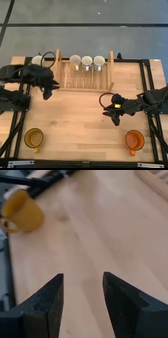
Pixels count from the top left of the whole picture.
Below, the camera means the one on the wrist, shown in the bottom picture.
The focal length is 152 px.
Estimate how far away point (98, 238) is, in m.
0.382
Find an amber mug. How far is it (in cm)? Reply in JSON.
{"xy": [21, 211], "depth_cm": 44.5}
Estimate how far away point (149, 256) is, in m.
0.306
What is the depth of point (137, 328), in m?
0.063
